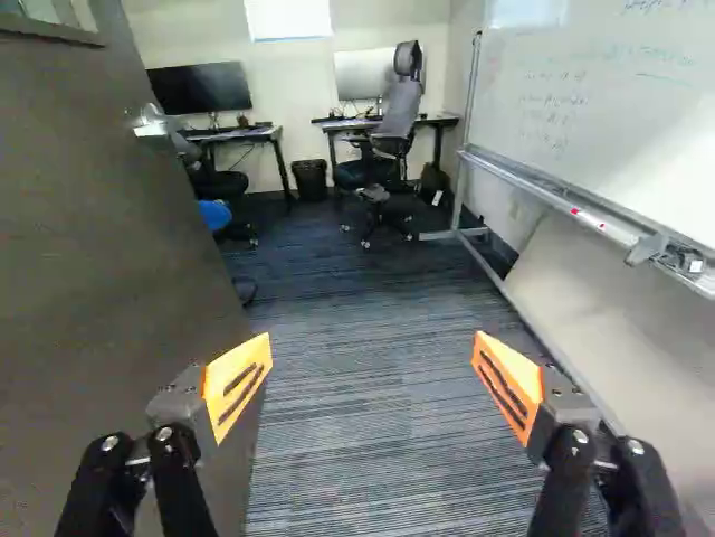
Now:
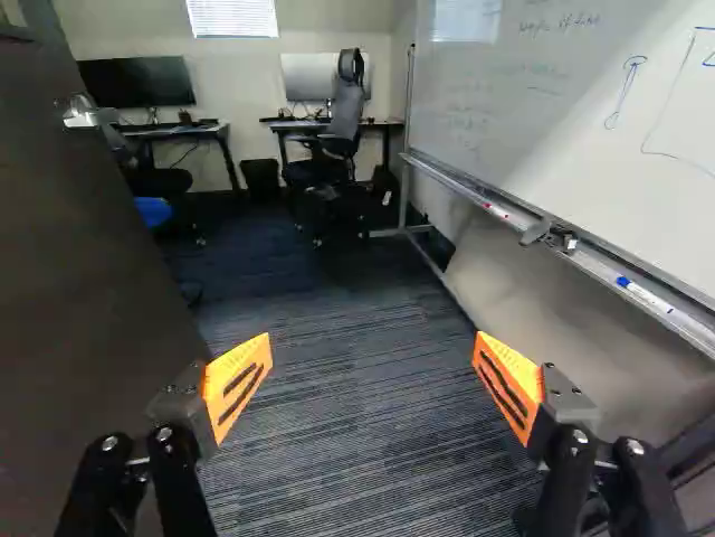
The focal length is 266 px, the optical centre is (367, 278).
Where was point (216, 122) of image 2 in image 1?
[270, 125]
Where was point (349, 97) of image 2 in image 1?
[403, 93]
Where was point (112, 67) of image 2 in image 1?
[178, 75]
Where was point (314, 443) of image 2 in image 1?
[361, 464]
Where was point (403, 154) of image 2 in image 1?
[462, 152]
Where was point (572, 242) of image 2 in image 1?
[696, 263]
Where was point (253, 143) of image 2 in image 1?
[304, 145]
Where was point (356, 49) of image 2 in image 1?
[415, 42]
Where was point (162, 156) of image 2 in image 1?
[222, 159]
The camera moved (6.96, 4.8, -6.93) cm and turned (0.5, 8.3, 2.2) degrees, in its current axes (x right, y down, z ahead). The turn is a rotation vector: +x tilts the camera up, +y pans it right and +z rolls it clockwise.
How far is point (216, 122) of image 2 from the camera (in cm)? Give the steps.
Same point in image 1: (270, 125)
Lens distortion: small
Without the rotation = (270, 125) rotated by (-0.5, -8.3, -2.2) degrees = (218, 123)
Disparity in x = 218 - 216 = 2 px, too small to triangulate
Depth by eye ≈ 258.5 cm
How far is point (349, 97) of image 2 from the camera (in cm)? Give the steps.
Same point in image 1: (403, 93)
Lens distortion: small
Without the rotation = (403, 93) rotated by (-0.5, -8.3, -2.2) degrees = (357, 97)
Disparity in x = 357 - 349 = 8 px, too small to triangulate
Depth by eye ≈ 186.6 cm
